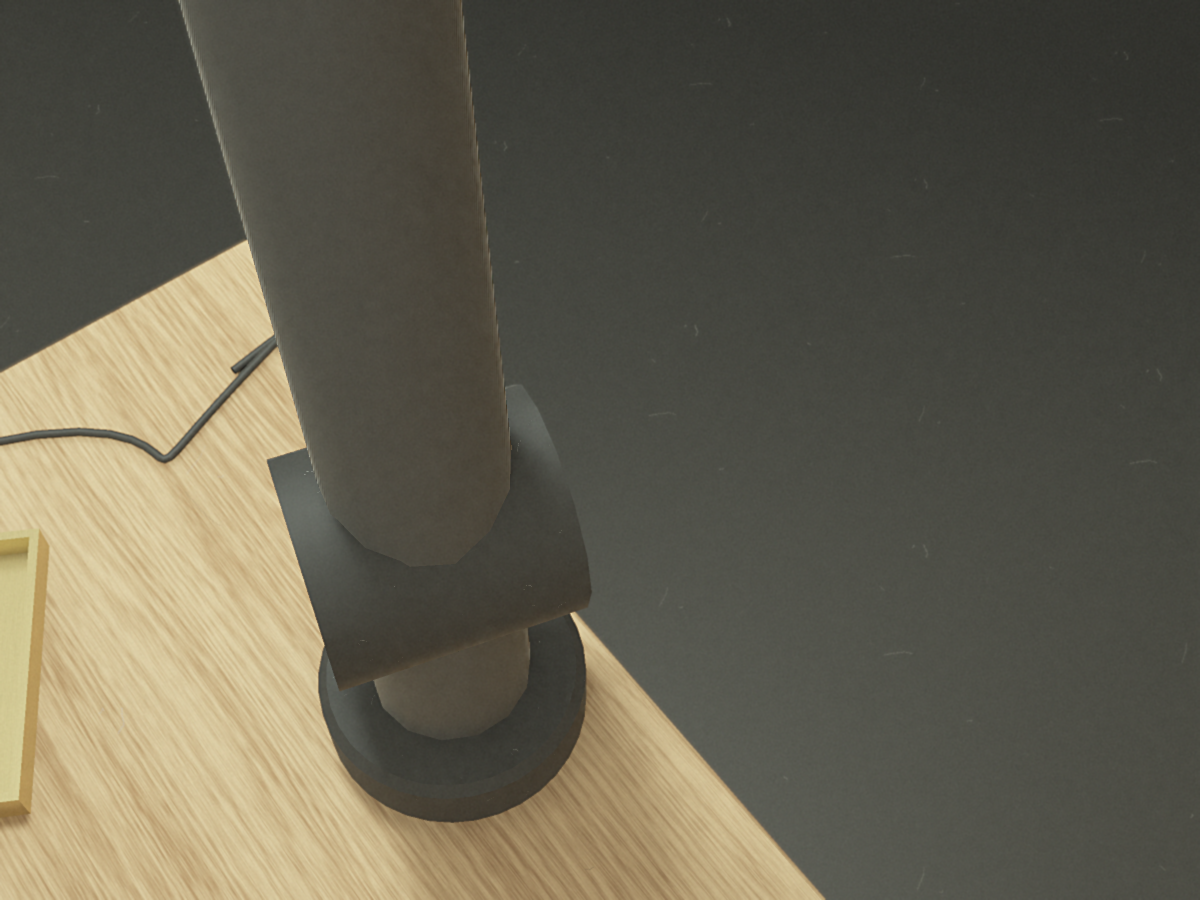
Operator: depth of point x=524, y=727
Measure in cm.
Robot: 61.0 centimetres
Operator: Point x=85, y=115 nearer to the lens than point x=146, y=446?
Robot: No
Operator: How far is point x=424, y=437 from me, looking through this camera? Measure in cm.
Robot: 44.3 centimetres
